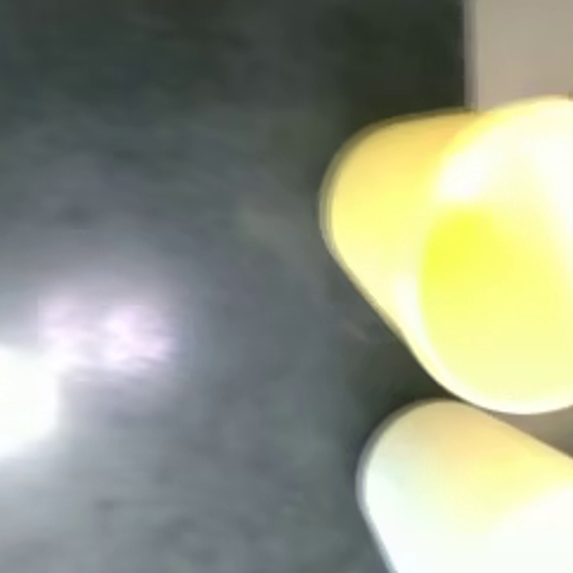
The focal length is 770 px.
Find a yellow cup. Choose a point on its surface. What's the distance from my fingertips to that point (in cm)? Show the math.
Where the fingertips would meet: at (250, 487), depth ≈ 9.6 cm
Yellow cup: at (493, 280), depth ≈ 22.8 cm
Ahead = object depth - fingertip depth = 22.8 - 9.6 = 13.2 cm
Right of the fingertips ≈ 7.3 cm
Down from the fingertips ≈ -1.3 cm
Total distance = √(ahead² + right² + down²) = √(13.2² + 7.3² + (-1.3)²) = 15.1 cm
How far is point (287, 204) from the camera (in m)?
0.26
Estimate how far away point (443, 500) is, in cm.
22.3
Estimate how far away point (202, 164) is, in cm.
24.6
